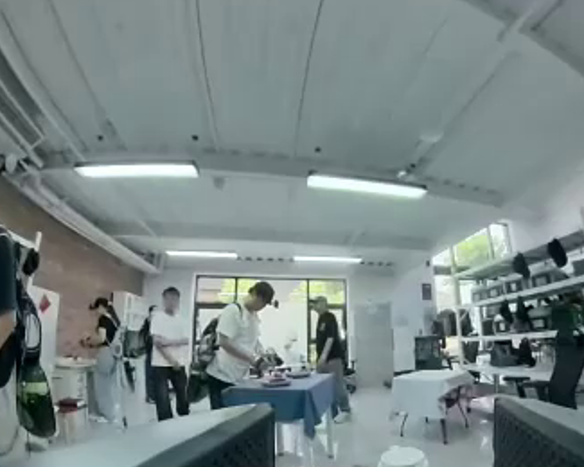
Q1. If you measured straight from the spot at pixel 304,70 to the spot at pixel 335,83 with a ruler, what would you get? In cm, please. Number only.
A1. 24.6

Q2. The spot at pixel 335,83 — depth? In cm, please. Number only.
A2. 198.9

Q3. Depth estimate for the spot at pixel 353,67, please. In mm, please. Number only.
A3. 1826

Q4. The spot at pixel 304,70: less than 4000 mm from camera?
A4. Yes.

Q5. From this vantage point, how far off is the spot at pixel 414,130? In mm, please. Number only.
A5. 2288

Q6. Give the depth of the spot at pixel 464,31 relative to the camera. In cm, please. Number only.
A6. 133.0

